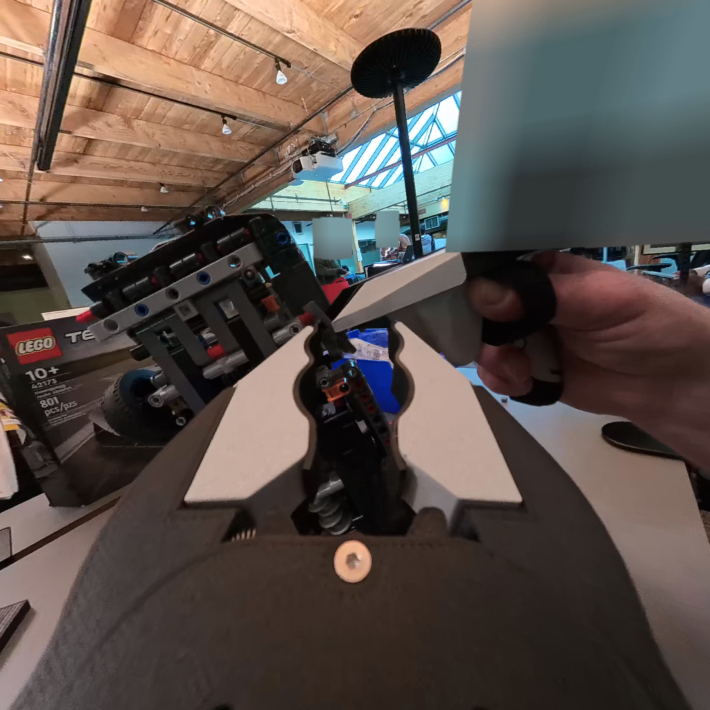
Which is nearer in depth, the point at (x=327, y=493) or the point at (x=173, y=454)?
[A] the point at (x=173, y=454)
[B] the point at (x=327, y=493)
Answer: A
Please tell me the depth of the point at (x=125, y=131) as seen from the camera.
[A] 698 cm
[B] 1307 cm
[C] 199 cm
[D] 372 cm
Answer: D
Work out whether the point at (x=269, y=34) or the point at (x=236, y=533) is the more distant one.
[A] the point at (x=236, y=533)
[B] the point at (x=269, y=34)
Answer: B
From where this photo was taken, how far away is the point at (x=334, y=128)?
[A] 695 cm
[B] 453 cm
Answer: B
Say whether the point at (x=480, y=391) is located less than 5 cm from the camera that shot this.
[A] Yes
[B] No
Answer: B
